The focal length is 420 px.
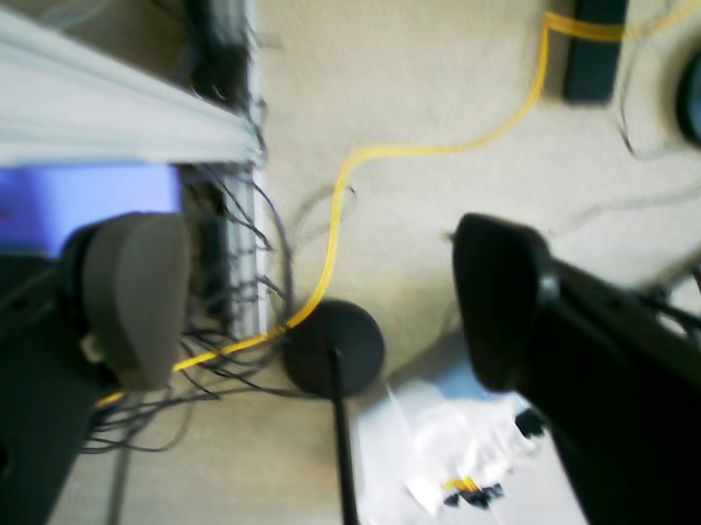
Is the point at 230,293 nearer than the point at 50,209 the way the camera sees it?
No

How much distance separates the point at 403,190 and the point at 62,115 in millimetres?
704

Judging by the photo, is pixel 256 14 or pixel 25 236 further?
pixel 256 14

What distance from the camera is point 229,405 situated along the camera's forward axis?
958 mm

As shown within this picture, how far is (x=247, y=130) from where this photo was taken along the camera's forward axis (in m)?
0.69

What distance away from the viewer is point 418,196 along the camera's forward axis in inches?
34.23

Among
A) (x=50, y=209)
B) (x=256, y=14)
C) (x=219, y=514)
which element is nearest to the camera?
(x=50, y=209)

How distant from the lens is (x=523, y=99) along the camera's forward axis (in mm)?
836

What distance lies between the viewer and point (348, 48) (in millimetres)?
784

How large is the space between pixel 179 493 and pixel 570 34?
4.293ft

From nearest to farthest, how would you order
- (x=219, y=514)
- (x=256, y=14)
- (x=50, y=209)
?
(x=50, y=209) → (x=256, y=14) → (x=219, y=514)

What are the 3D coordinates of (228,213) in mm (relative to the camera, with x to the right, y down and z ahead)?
(-234, -94, 789)

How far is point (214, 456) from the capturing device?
3.250 ft

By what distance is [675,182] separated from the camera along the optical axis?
907 mm

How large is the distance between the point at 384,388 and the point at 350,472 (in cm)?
41.1

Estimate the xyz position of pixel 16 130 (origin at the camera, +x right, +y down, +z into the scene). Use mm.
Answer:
(-153, -60, 181)

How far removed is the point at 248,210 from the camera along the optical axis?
80.7 centimetres

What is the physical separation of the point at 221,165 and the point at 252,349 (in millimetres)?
403

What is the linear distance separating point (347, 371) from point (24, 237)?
2.570 ft

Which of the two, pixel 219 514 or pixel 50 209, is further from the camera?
pixel 219 514

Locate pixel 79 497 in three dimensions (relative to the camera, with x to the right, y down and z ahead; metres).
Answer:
(-0.681, 0.592, 1.000)

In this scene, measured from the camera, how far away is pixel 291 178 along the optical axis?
83.6 centimetres

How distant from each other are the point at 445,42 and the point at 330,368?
0.65 meters
